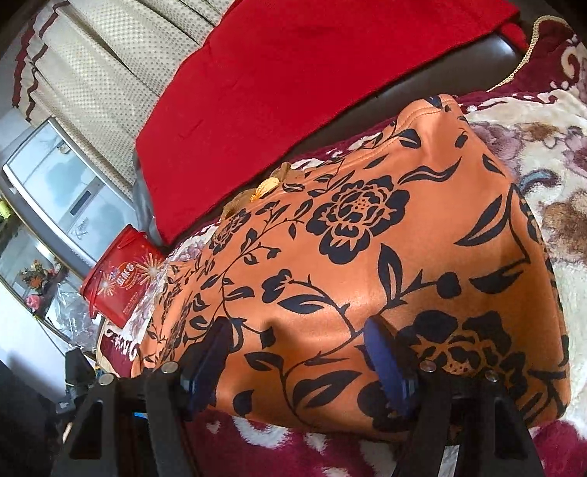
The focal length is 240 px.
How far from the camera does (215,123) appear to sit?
574mm

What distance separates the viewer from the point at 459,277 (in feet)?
0.288

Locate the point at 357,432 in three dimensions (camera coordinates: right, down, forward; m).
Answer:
(0.030, 0.089, 0.080)

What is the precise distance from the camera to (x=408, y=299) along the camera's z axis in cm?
10.1

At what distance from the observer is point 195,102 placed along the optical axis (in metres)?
0.589

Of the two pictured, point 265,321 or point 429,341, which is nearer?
point 429,341

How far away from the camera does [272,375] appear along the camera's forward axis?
116 mm

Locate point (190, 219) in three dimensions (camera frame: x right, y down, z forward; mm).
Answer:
(-336, -64, 728)

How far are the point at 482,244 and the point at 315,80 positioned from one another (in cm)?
45.3

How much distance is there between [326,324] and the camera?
0.118 metres

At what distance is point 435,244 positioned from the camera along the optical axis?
10.0 cm

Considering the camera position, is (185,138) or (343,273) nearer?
(343,273)

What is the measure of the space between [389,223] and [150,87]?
107.4cm

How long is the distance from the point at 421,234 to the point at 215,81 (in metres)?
0.663

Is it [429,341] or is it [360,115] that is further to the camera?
[360,115]

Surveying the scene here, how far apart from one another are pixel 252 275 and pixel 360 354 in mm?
98

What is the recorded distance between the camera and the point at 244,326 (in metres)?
0.142

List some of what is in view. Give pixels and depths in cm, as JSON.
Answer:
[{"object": "dark leather backrest", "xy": [447, 76], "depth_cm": 27.1}, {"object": "red cloth", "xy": [311, 72], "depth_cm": 39.9}, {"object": "red box", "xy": [122, 285], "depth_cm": 60.9}]
